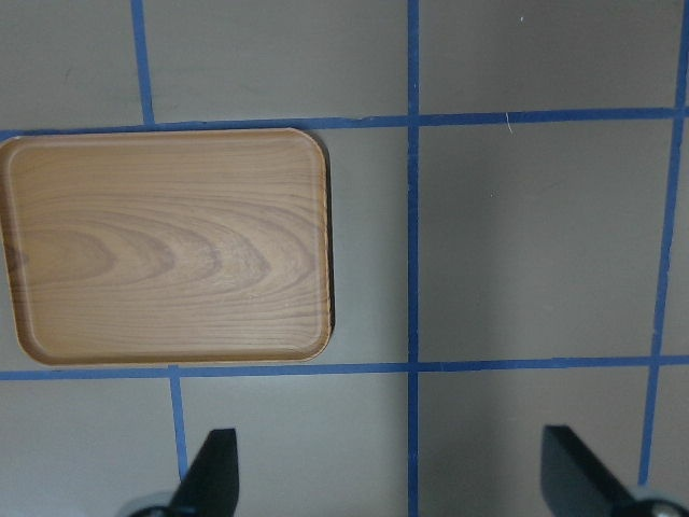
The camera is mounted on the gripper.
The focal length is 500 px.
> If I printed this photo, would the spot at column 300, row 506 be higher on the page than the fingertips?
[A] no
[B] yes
[A]
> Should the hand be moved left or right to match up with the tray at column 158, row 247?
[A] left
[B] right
[A]
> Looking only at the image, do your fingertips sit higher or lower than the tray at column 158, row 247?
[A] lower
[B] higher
[A]
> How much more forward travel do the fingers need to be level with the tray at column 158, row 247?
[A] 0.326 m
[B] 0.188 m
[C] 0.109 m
[A]
